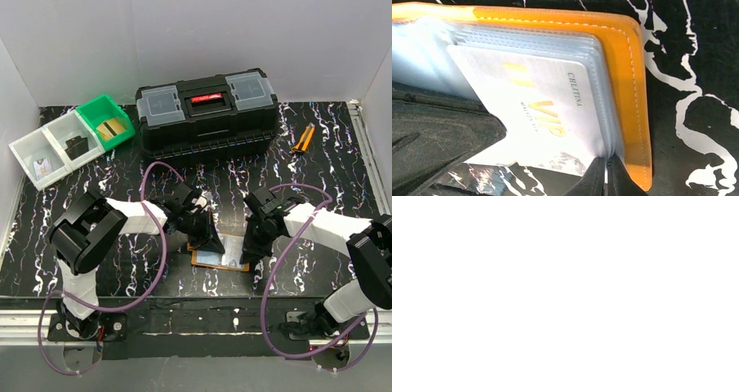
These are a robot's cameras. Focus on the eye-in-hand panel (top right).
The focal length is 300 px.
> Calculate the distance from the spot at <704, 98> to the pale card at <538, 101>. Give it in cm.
6.3 centimeters
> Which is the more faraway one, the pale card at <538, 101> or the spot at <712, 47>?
the pale card at <538, 101>
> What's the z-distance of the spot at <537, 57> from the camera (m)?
0.100 meters
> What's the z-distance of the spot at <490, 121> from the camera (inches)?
5.6 inches
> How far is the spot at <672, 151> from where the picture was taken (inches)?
5.1 inches
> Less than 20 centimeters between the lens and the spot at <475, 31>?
yes
